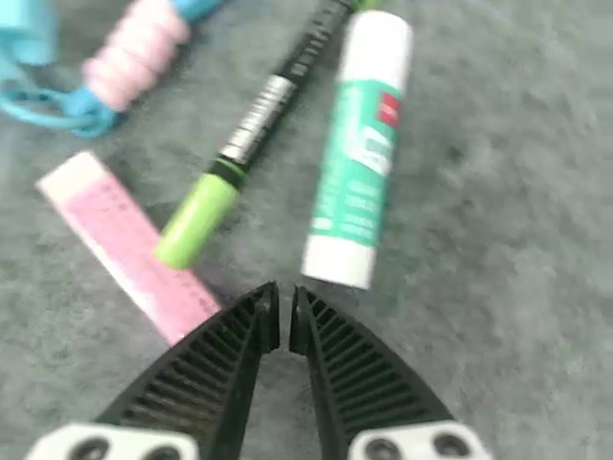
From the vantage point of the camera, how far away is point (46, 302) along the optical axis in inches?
4.94

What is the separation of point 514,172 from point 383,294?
6.4 centimetres

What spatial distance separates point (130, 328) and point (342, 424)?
7.7 centimetres

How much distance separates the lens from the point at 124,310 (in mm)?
129

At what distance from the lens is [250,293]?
0.122 meters

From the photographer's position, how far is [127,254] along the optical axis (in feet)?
0.397

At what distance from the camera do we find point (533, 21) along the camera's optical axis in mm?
158

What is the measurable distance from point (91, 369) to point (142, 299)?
0.091 ft

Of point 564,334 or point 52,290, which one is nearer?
point 52,290

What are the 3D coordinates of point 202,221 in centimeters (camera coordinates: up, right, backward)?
(0.2, -3.3, -12.5)

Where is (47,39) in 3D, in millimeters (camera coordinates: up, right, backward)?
(53, -75, -121)

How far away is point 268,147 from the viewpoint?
0.456ft

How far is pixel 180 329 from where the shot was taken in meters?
0.123

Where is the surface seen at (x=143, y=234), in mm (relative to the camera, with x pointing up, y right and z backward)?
(-1, -49, -123)

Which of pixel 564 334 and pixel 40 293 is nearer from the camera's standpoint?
pixel 40 293

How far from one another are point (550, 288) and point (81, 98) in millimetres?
162

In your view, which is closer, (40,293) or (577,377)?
(40,293)

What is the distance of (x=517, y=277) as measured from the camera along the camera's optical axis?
150 mm

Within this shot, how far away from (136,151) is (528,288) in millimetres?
137

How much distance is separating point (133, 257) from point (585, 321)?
0.152 m

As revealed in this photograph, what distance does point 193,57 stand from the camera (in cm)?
13.7
